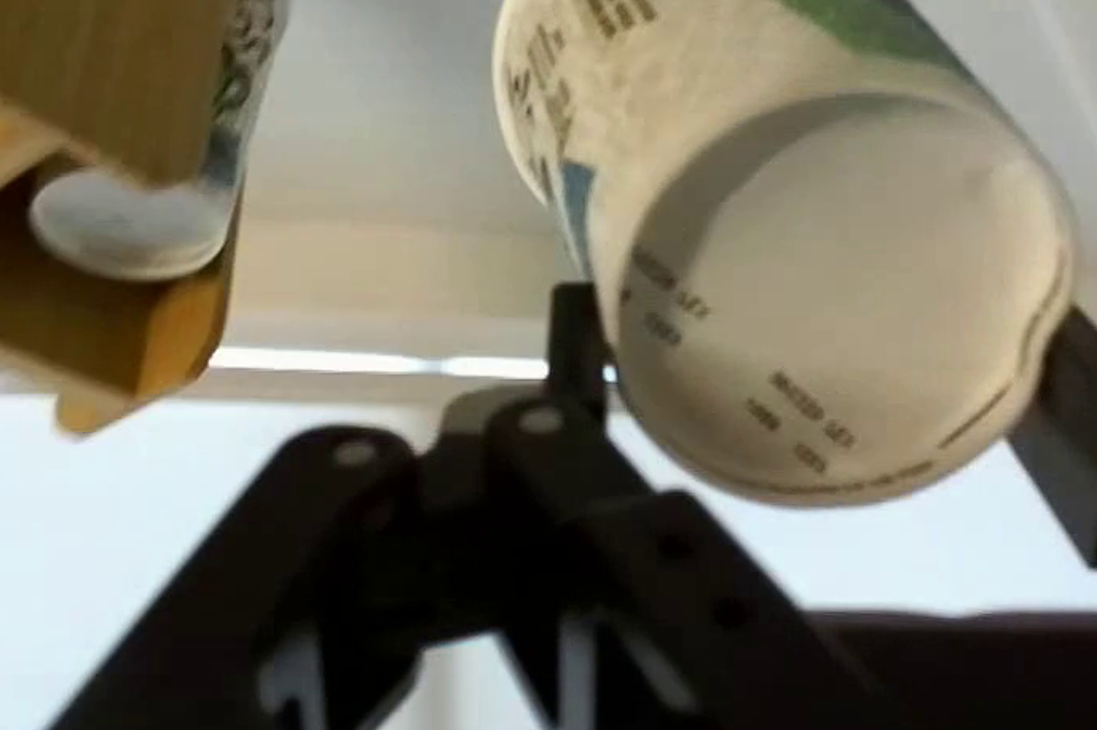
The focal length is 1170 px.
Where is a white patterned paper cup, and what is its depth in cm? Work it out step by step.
Location: (790, 177)
Endpoints: (603, 312), (946, 46)
Span in the image = sqrt((946 - 603)^2 + (312 - 46)^2) = 434 px
True span: about 5.5 cm
Depth = focal length * true span / span in the image = 1170 * 5.5 / 434 = 14.8 cm
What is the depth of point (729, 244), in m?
0.147
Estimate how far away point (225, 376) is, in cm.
116.3
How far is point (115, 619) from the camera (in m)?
1.050
